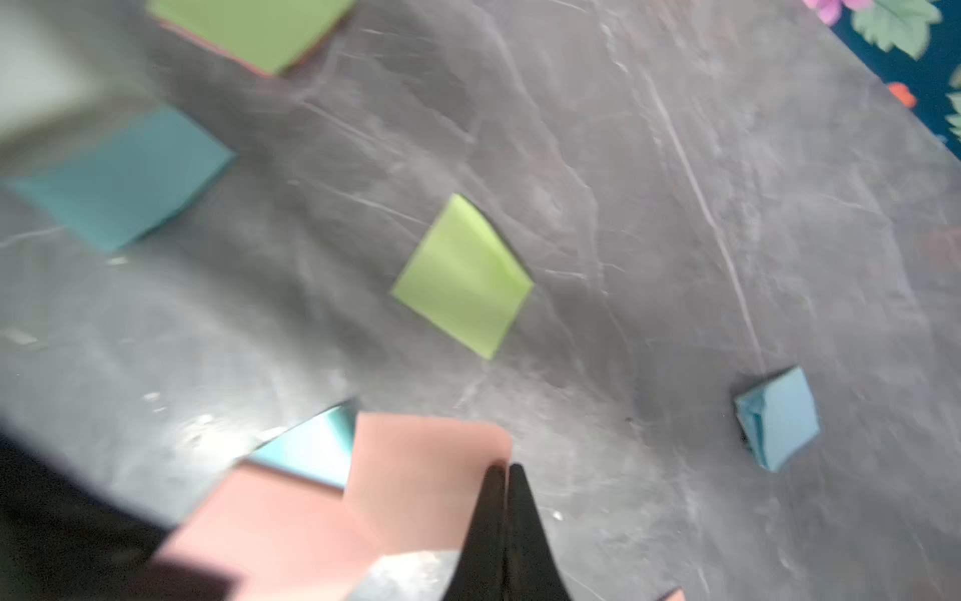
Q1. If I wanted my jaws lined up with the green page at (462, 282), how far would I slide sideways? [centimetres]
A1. 2.3 to the left

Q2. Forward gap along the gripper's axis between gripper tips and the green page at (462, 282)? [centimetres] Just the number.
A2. 13.6

